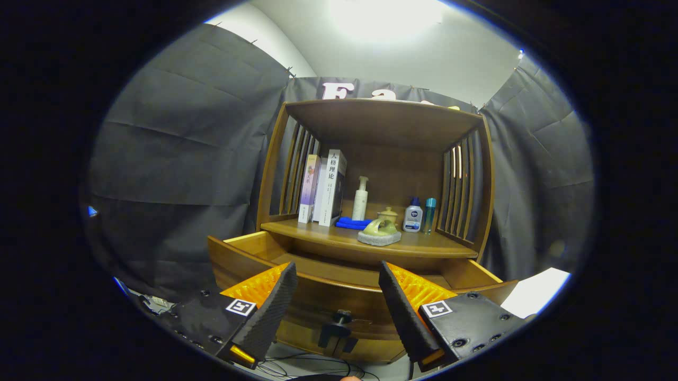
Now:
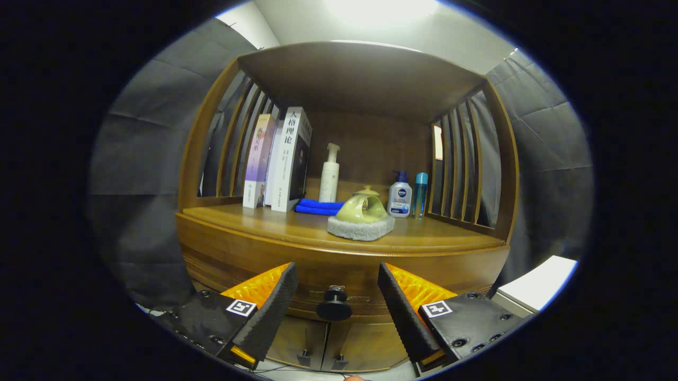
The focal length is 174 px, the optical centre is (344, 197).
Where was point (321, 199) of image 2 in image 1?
[353, 217]
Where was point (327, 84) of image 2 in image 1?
[357, 128]
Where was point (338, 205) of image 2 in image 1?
[365, 223]
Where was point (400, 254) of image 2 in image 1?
[396, 254]
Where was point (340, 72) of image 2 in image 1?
[366, 121]
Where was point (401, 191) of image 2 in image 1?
[414, 213]
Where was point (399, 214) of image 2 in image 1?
[411, 229]
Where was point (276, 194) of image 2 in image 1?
[322, 214]
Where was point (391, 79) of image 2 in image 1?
[405, 125]
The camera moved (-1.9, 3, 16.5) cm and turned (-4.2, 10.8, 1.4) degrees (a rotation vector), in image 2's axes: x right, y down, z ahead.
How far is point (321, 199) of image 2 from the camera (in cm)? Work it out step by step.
Match in image 1: (353, 217)
Lens distortion: small
With the camera's turn undone = (353, 217) rotated by (4.2, -10.8, -1.4) degrees = (320, 204)
Parallax in y = 204 - 199 = 5 px, too small to triangulate
Depth ≈ 44.3 cm
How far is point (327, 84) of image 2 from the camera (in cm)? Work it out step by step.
Match in image 1: (357, 128)
Lens distortion: too large to triangulate
Depth ≈ 36.4 cm
